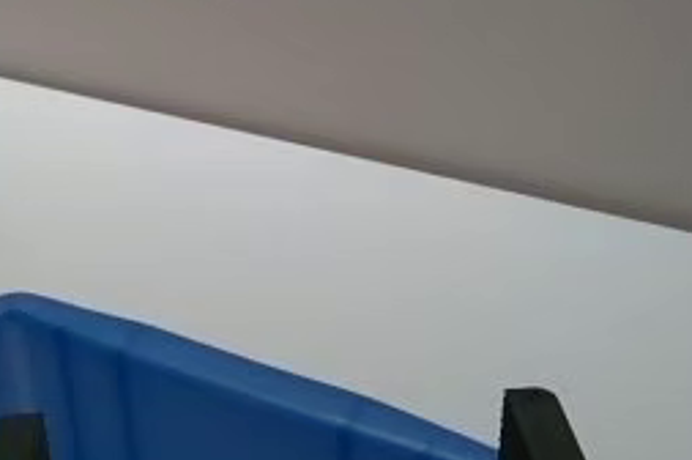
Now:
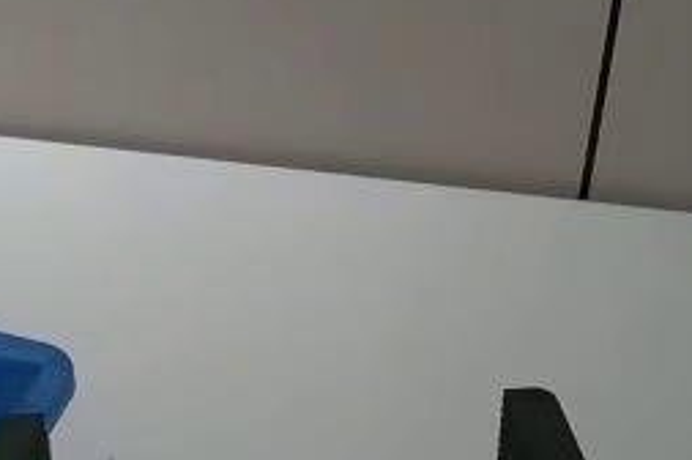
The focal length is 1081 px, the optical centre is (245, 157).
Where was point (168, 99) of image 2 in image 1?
[565, 144]
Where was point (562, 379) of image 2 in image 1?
out of view
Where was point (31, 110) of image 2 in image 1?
[408, 139]
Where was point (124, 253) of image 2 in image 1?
[518, 316]
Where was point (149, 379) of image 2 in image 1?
out of view
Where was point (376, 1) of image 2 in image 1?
out of view
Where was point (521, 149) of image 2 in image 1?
out of view
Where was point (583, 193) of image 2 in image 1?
out of view
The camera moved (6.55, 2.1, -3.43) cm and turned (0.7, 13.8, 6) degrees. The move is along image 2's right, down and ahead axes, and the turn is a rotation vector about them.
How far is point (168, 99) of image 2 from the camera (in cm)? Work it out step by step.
Same point in image 1: (565, 144)
Lens distortion: small
Without the rotation = (565, 144) rotated by (-0.7, -13.8, -6) degrees = (294, 139)
Parallax in x = 294 - 168 = 126 px
Pixels from centre = 294 - 245 = 49 px
Depth = (focal length · move right - pixels from centre · move ahead) / parallax = (1081 · 6.55 - 49 · (-3.43)) / 126 = (7080.55 - (-168.07)) / 126 = 7248.62 / 126 = 57.5 cm
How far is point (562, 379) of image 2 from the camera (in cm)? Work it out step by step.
Same point in image 1: out of view, so can't triangulate
Depth ≈ 41.8 cm
